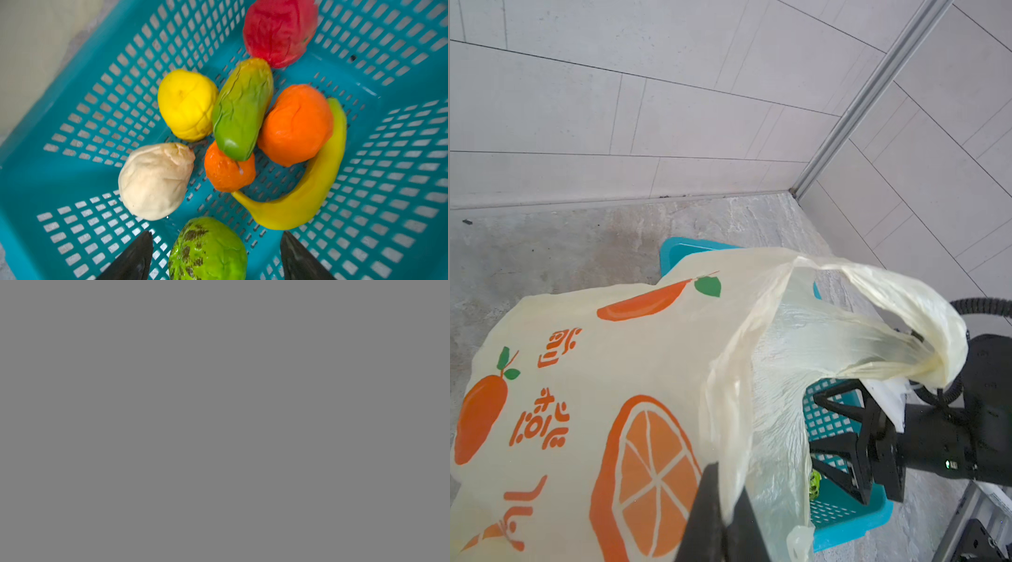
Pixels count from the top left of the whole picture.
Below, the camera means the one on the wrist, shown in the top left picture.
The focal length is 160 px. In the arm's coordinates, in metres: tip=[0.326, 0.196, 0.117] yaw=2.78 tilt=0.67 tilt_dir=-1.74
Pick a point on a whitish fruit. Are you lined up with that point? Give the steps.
Whitish fruit: pixel (155, 181)
Spot straight below the gripper: (227, 209)
Error right in the image ≈ -0.060 m
Error up in the image ≈ 0.031 m
Image right, in the arm's axes = (cos(yaw), sin(yaw)) = (cos(2.78), sin(2.78)) = (-0.935, 0.354)
Image up, in the arm's axes = (-sin(yaw), cos(yaw)) = (-0.354, -0.935)
Move = error right × image right + error up × image up = -0.060 × (-0.935, 0.354) + 0.031 × (-0.354, -0.935) = (0.045, -0.050) m
Goal = tip + move = (0.326, 0.196) + (0.045, -0.050) = (0.371, 0.146) m
Distance to move = √(0.045² + (-0.050)²) = 0.067 m
Lined up (within 0.02 m)? 0.067 ≥ 0.02, so no
